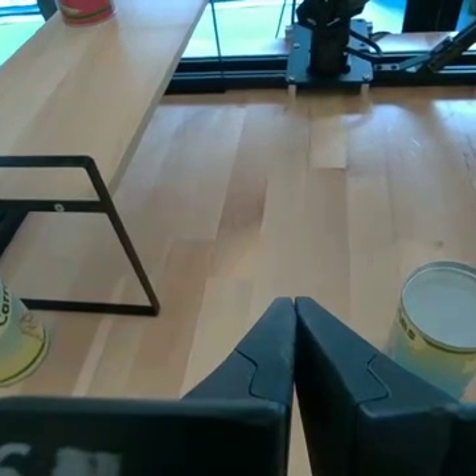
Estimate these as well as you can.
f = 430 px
Is the fingertip distance to the yellowish can at (454, 311) shorter than 9 cm?

no

